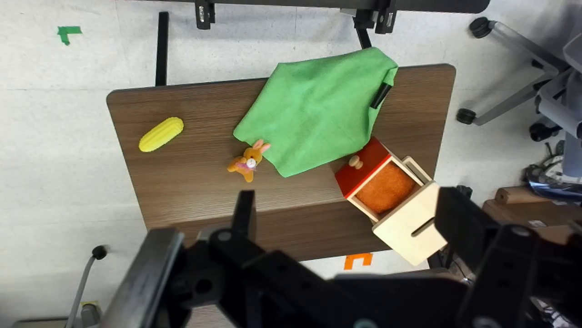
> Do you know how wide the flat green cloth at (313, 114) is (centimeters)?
21.4 cm.
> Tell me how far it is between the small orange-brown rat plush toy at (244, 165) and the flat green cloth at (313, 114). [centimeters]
16.3 cm.
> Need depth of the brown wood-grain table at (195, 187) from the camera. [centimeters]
67.0 cm.
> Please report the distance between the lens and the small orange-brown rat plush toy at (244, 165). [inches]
25.0 in.
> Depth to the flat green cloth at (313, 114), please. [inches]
24.0 in.
